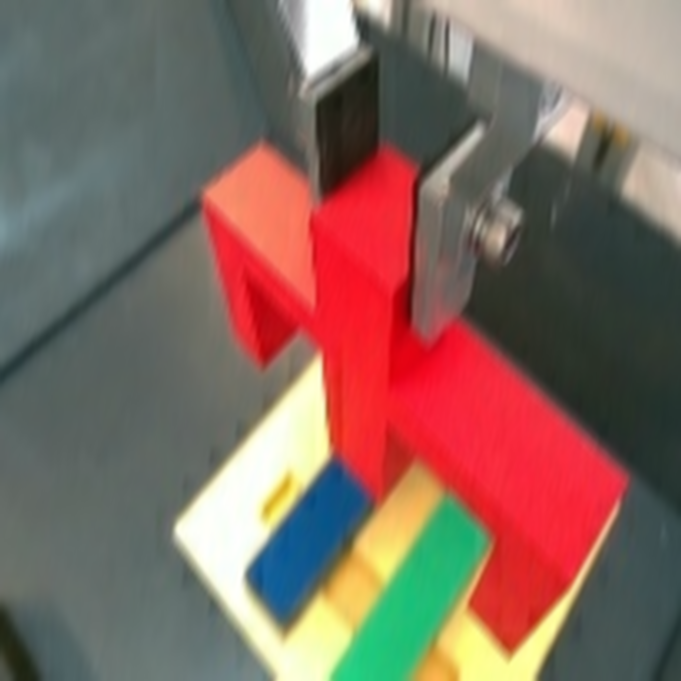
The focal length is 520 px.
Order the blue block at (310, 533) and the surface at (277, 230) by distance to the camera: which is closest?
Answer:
surface at (277, 230)
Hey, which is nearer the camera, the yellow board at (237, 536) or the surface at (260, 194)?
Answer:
surface at (260, 194)
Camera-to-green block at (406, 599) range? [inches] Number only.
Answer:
12.4
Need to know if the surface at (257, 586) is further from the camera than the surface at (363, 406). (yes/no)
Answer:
yes
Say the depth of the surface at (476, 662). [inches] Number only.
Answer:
12.7
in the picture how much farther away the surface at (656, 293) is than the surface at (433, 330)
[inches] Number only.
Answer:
8.4
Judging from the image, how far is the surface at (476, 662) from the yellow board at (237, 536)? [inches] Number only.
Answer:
6.8
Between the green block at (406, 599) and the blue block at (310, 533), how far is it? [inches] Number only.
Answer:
2.7
